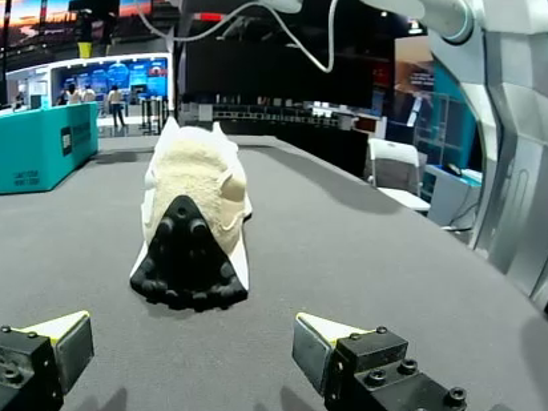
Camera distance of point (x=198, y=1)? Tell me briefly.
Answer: The depth of point (x=198, y=1) is 181.1 cm.
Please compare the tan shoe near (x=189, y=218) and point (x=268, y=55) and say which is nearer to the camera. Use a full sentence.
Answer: Of the tan shoe near (x=189, y=218) and point (x=268, y=55), nearest the camera position is the tan shoe near (x=189, y=218).
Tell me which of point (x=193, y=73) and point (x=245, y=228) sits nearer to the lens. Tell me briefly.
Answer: Depth-wise, of point (x=193, y=73) and point (x=245, y=228), the nearer is point (x=245, y=228).
